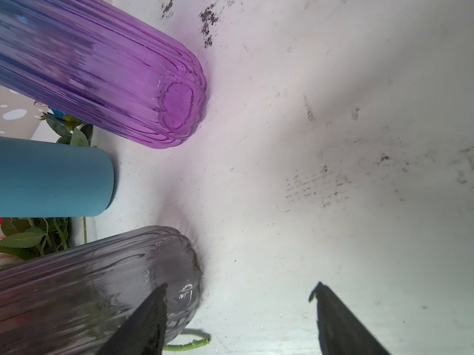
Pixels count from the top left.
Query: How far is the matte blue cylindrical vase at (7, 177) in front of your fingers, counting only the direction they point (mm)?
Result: 141 mm
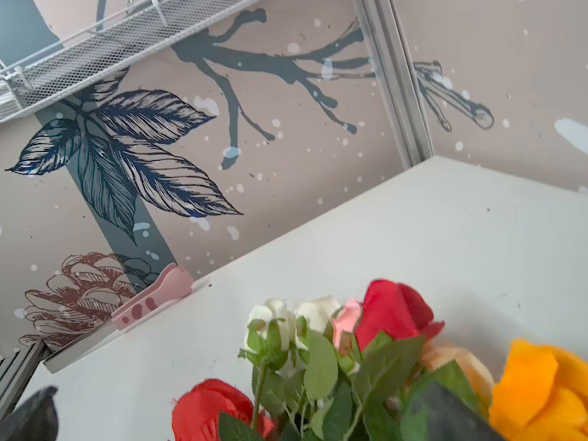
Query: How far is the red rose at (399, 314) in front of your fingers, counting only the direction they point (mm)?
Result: 119 mm
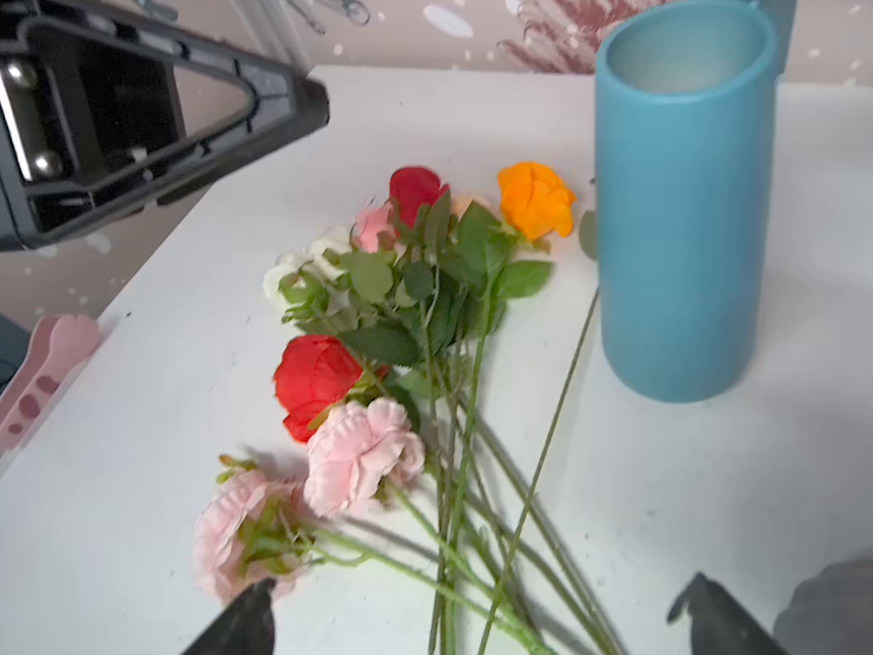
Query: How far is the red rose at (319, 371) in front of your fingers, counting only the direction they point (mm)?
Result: 267 mm
